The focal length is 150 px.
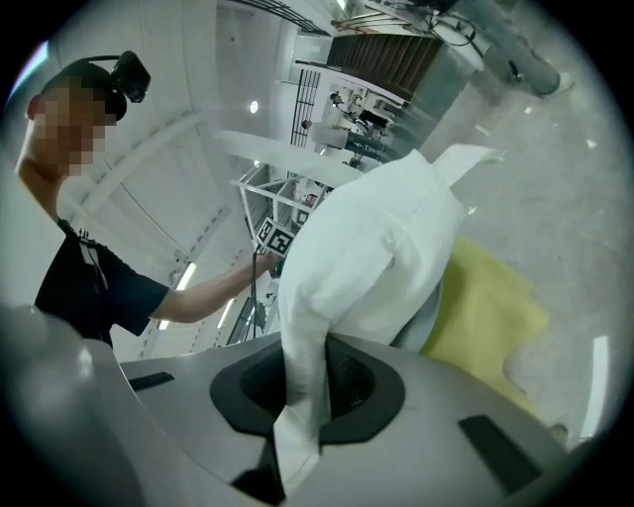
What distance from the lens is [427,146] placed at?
102.4 cm

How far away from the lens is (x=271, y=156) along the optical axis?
5.236 ft

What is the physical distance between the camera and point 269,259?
1.309 feet

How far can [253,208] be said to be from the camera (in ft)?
6.436

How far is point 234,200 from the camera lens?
2778 mm

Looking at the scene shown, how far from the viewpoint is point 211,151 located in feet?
5.570

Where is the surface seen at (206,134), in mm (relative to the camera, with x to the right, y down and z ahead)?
(-1441, -1661, 1425)

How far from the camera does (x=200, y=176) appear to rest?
1874 millimetres

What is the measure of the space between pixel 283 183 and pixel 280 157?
1.041ft

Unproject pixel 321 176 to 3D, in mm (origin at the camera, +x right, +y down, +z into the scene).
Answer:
(101, -951, 1654)

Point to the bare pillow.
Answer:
(366, 248)

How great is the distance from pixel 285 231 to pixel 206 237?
2.948m

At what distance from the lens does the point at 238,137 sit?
1524mm

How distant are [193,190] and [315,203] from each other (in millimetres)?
1981
